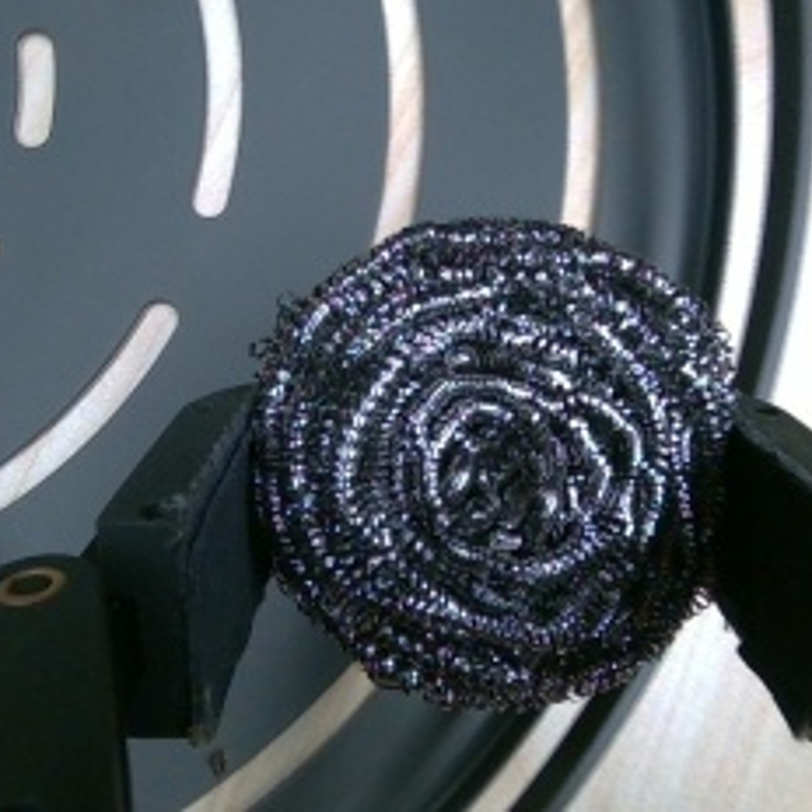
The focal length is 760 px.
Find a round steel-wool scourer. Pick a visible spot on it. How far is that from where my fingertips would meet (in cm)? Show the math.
Where the fingertips would meet: at (474, 442), depth ~ 11.4 cm
Round steel-wool scourer: at (495, 407), depth ~ 8.2 cm
Ahead = object depth - fingertip depth = 8.2 - 11.4 = -3.2 cm
Right of the fingertips ~ 0.0 cm
Down from the fingertips ~ -0.6 cm
Total distance = sqrt(ahead**2 + right**2 + down**2) = sqrt((-3.2)**2 + 0.0**2 + (-0.6)**2) = 3.3 cm
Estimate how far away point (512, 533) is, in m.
0.083
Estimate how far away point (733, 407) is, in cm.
8.8
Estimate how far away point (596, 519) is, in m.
0.083
